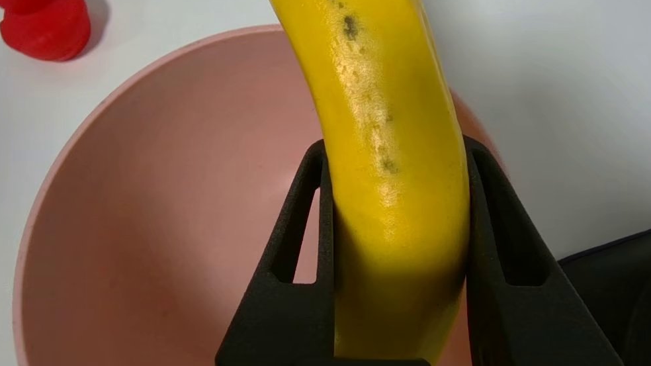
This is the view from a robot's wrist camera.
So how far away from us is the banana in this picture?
about 0.083 m
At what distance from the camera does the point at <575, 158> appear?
about 0.204 m
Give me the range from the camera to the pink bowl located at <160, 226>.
about 0.176 m
